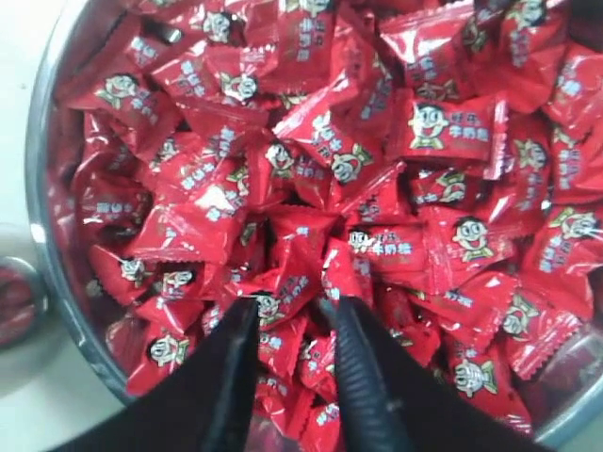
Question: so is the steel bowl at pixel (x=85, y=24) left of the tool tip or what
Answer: yes

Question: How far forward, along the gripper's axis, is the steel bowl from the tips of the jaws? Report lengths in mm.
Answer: about 94 mm

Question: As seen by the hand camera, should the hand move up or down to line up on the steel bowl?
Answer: up

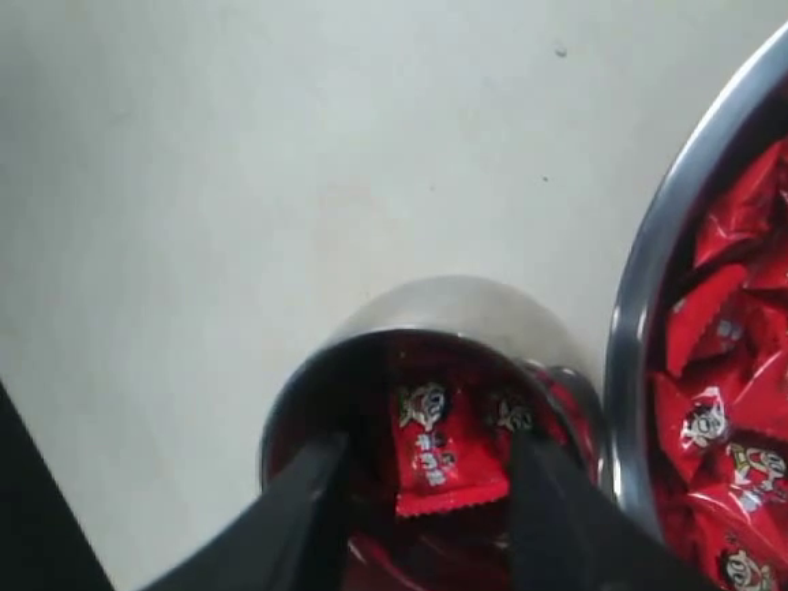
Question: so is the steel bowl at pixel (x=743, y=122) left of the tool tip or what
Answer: no

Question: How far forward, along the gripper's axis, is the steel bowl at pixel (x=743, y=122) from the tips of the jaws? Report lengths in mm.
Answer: about 52 mm

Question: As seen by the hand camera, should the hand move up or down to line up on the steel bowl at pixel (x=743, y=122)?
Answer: up

